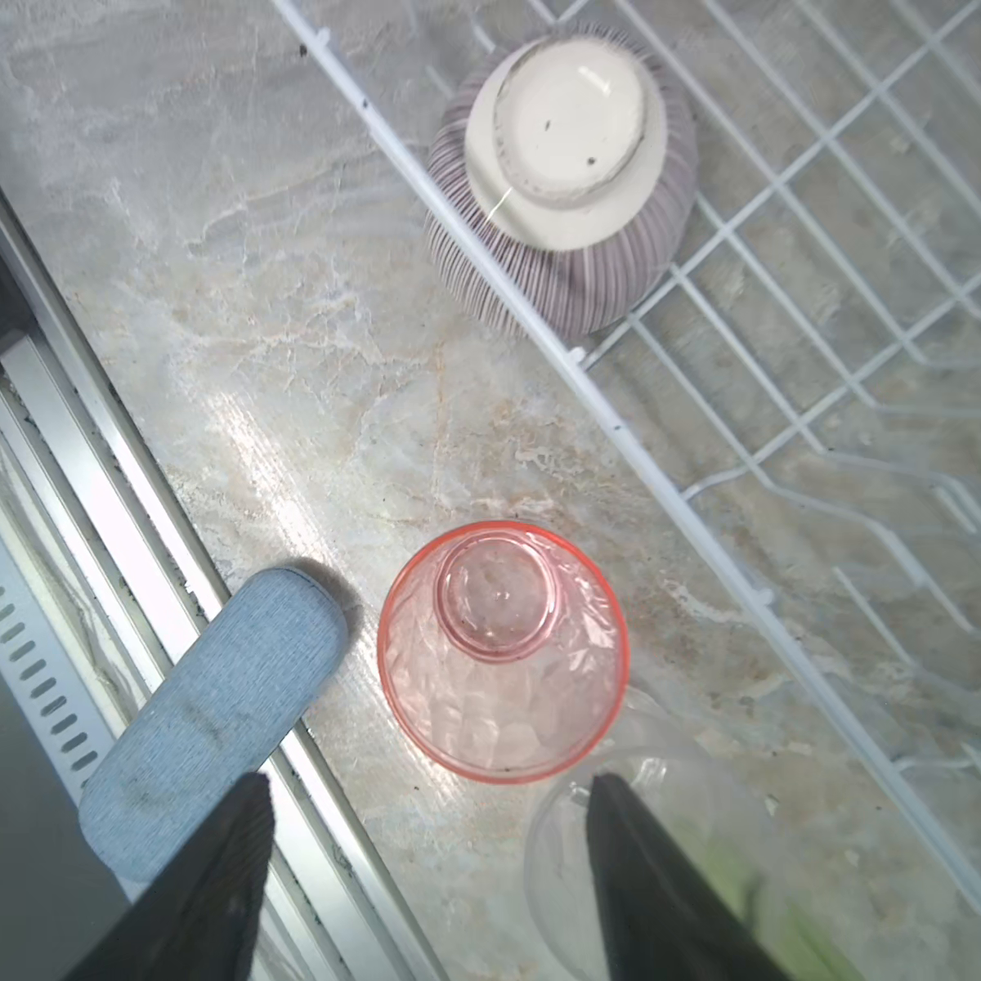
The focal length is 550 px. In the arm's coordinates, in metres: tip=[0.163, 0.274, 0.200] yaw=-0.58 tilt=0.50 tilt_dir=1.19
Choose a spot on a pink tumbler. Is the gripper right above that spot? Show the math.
Pink tumbler: pixel (502, 655)
Going straight down, the gripper lands at: (463, 606)
Error right in the image ≈ 0.019 m
Error up in the image ≈ -0.021 m
Image right, in the arm's axes = (cos(yaw), sin(yaw)) = (cos(-0.58), sin(-0.58)) = (0.836, -0.548)
Image up, in the arm's axes = (-sin(yaw), cos(yaw)) = (0.548, 0.836)
Move = error right * image right + error up * image up = 0.019 * (0.836, -0.548) + (-0.021) * (0.548, 0.836) = (0.004, -0.028) m
New position = tip + move = (0.163, 0.274) + (0.004, -0.028) = (0.167, 0.246) m
Length of the move = sqrt(0.004^2 + (-0.028)^2) = 0.028 m
Lined up (within 0.02 m)? 0.028 >= 0.02, so no
